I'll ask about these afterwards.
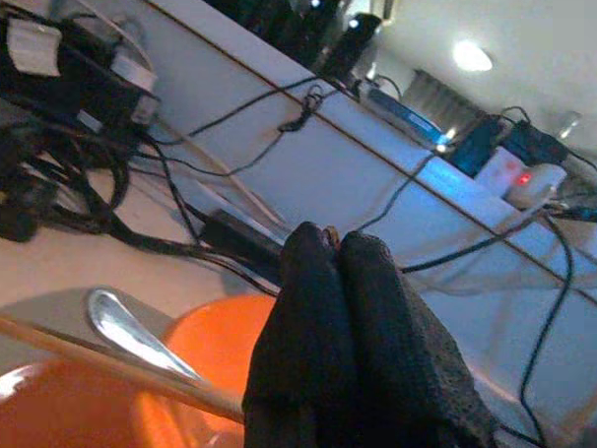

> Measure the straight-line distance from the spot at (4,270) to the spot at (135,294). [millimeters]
~86 millimeters
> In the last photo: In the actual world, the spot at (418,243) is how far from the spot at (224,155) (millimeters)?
~270 millimeters
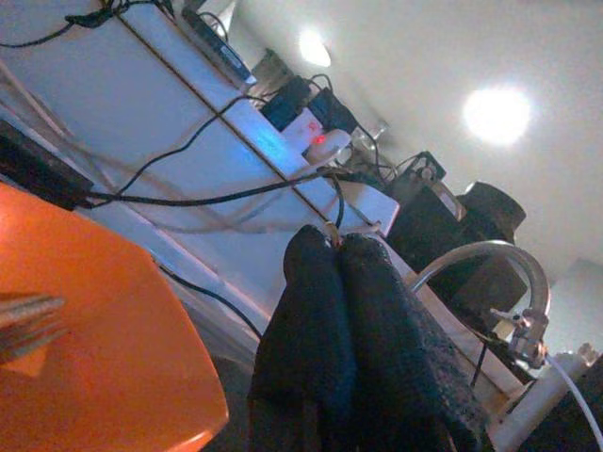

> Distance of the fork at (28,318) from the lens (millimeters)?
~215 millimeters
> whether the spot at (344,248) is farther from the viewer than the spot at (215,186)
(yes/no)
no
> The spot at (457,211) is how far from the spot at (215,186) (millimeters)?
~457 millimeters
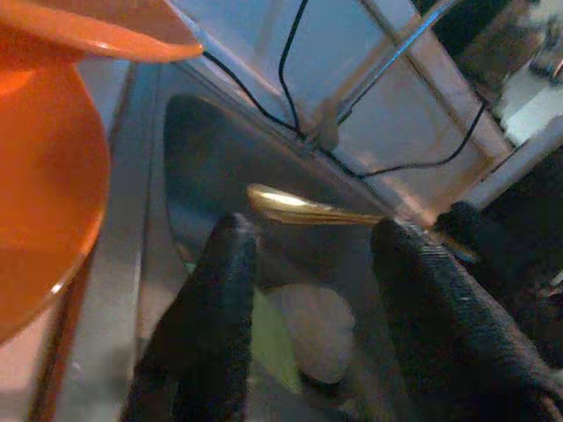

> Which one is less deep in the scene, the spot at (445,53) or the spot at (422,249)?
the spot at (422,249)
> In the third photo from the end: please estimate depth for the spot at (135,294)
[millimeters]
~309 millimeters
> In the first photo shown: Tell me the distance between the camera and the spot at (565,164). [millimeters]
~491 millimeters
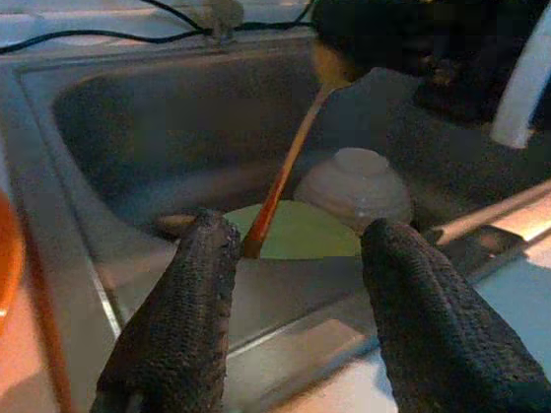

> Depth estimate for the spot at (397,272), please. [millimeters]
~80 millimeters
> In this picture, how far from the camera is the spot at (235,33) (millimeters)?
~536 millimeters
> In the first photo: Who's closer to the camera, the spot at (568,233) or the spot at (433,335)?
the spot at (433,335)
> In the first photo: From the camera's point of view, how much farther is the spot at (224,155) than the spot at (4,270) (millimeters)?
~264 millimeters
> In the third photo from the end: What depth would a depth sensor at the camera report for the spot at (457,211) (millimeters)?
~702 millimeters
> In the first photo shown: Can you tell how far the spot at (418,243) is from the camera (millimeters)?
~482 millimeters
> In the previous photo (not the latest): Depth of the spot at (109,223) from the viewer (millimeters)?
~144 millimeters
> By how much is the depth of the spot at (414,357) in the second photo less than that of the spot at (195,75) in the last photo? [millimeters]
388 millimeters
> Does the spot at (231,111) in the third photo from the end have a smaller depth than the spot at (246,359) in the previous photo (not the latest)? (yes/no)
no
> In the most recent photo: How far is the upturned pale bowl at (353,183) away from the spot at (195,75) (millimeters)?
~222 millimeters
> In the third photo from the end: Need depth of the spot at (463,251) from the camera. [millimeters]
~499 millimeters
